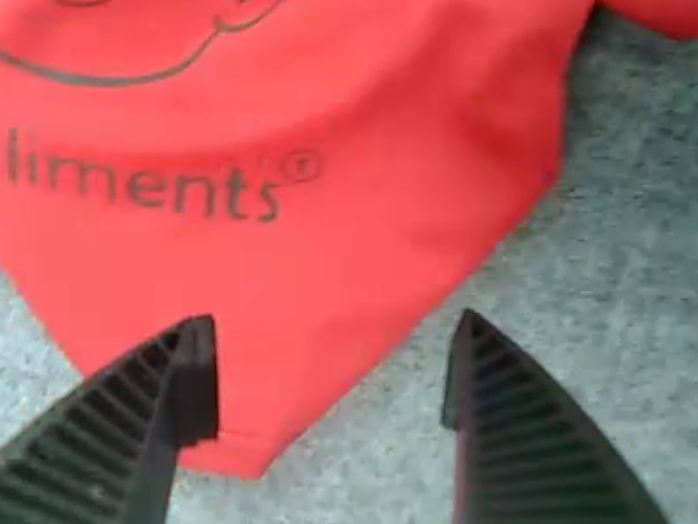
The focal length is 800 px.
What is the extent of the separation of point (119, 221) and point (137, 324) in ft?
0.101

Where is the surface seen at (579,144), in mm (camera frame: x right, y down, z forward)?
(64, -33, 231)

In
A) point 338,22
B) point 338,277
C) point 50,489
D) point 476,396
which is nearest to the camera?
point 50,489

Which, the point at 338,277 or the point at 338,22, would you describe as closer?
the point at 338,22

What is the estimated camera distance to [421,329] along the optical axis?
0.797 feet

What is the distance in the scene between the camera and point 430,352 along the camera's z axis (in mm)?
244

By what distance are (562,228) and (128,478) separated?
0.169 metres

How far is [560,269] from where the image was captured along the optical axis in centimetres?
23.7

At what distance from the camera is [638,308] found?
236 millimetres

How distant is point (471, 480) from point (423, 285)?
0.431 feet

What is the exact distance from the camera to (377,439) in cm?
24.8

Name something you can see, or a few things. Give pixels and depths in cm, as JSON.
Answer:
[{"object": "red shirt", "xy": [286, 39], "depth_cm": 20.6}]

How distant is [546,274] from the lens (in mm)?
238

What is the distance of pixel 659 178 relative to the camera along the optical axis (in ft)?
0.757

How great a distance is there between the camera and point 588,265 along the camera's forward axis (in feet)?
0.774

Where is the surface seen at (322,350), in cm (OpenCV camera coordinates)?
(-0.8, 2.5, 23.0)

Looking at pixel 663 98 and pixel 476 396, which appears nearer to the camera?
pixel 476 396

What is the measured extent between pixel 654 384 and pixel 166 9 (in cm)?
17.1
